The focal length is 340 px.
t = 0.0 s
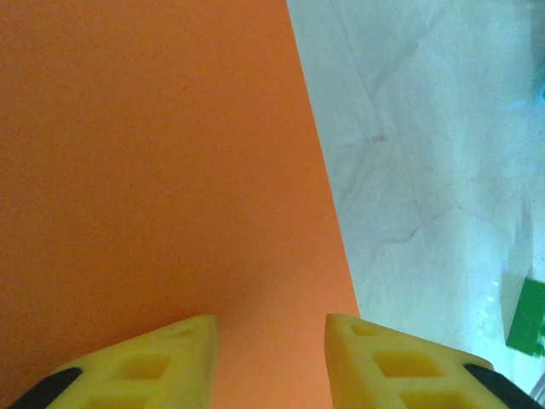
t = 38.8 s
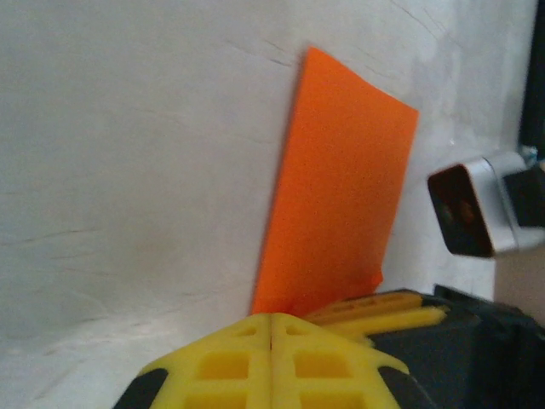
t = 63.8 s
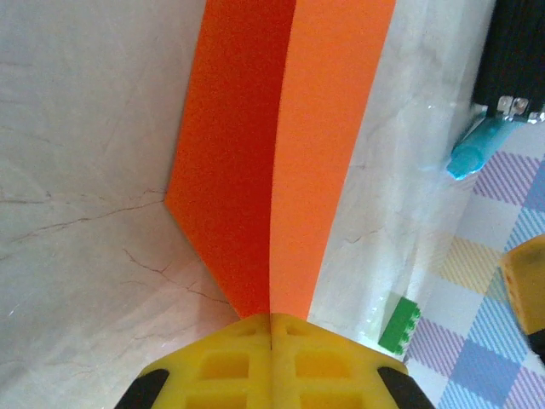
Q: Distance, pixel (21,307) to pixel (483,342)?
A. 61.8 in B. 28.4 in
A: B
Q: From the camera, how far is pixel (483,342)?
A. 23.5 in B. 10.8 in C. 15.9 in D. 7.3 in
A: A
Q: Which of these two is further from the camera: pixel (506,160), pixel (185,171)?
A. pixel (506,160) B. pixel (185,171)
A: A
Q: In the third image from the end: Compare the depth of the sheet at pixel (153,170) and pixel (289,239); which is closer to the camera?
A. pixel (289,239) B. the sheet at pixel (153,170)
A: B
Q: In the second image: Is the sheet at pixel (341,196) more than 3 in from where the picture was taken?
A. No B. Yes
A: B
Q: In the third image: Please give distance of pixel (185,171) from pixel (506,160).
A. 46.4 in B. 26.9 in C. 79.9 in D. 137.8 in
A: B
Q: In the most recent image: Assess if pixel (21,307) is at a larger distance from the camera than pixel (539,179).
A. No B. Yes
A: A
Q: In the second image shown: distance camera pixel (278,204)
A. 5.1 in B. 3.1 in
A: A
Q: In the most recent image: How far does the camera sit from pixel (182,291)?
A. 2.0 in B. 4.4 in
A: B
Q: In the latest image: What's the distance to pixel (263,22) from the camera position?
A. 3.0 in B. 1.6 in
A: A
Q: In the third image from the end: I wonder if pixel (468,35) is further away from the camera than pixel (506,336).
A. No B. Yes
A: A
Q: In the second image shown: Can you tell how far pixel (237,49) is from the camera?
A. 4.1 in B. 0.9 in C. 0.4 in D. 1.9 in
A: A
